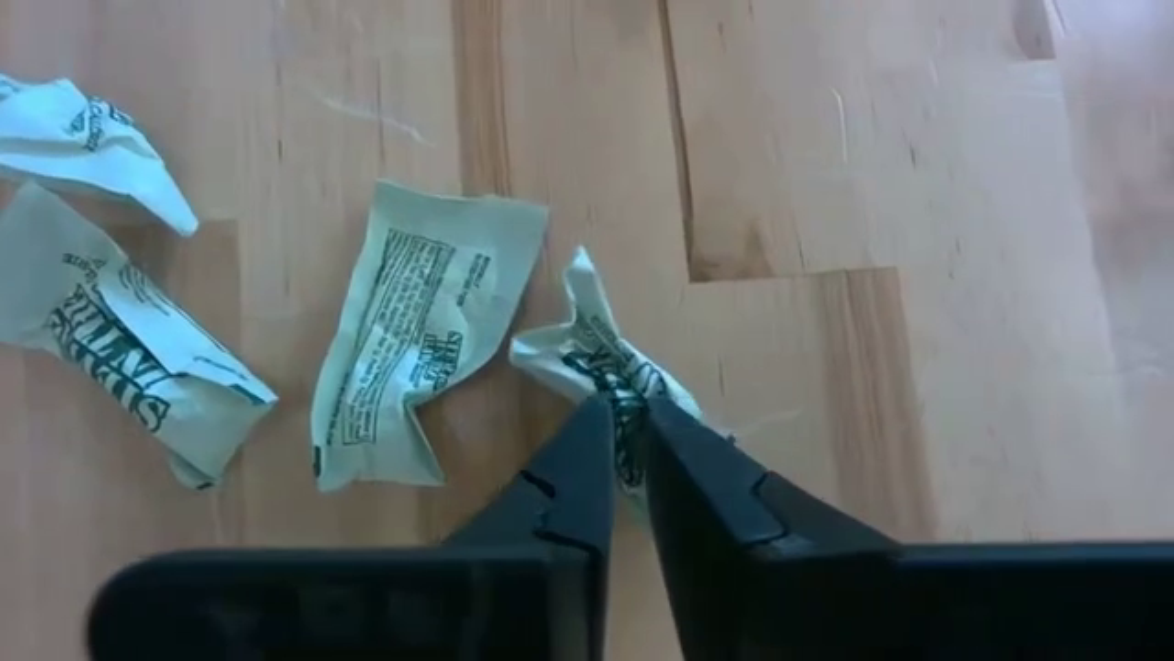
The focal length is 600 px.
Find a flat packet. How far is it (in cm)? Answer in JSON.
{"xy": [413, 331], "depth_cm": 10.9}
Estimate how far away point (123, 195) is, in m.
0.103
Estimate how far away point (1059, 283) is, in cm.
12.4
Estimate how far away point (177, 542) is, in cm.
10.8
